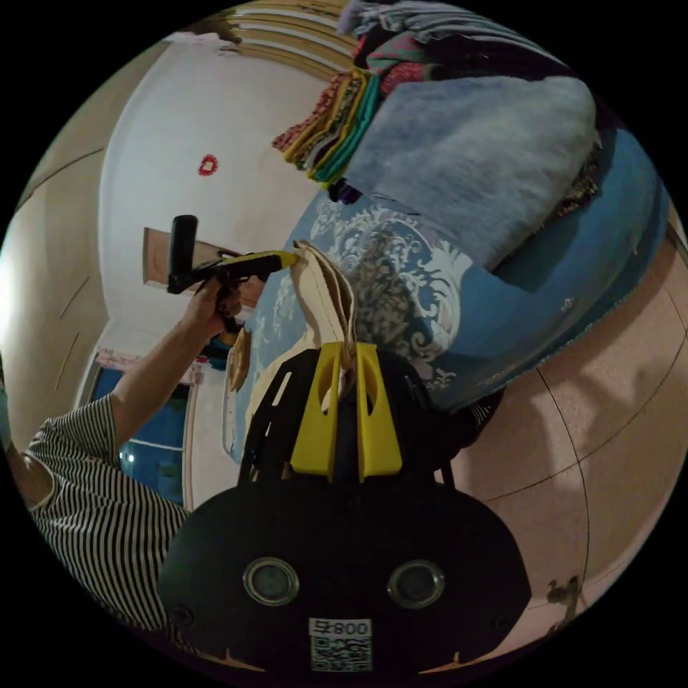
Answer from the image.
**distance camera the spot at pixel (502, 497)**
19.7 inches

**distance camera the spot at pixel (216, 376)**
137.1 inches

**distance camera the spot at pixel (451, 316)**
9.2 inches

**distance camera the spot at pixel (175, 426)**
108.4 inches

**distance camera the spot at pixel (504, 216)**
4.5 inches

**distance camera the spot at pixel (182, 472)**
93.7 inches

